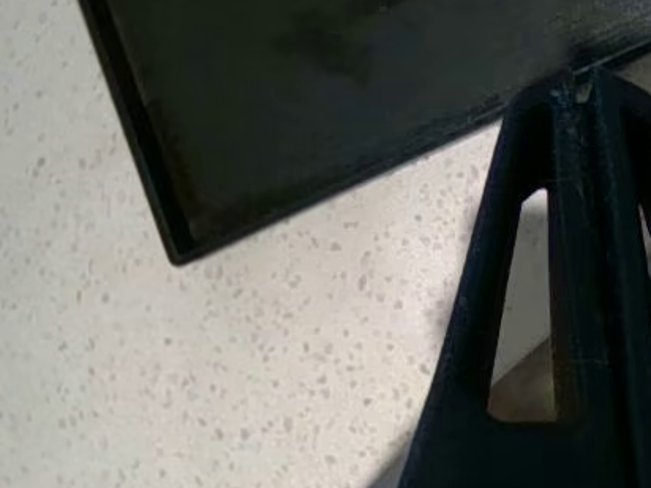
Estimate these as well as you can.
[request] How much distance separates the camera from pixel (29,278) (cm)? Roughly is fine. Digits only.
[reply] 43
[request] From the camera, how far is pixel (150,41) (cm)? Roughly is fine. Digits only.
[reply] 41
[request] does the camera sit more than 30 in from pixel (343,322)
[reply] no
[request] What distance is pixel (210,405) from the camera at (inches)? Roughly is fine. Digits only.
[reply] 16
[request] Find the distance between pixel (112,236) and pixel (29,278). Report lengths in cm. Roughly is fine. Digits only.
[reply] 4
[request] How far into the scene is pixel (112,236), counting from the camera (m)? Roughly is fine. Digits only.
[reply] 0.42
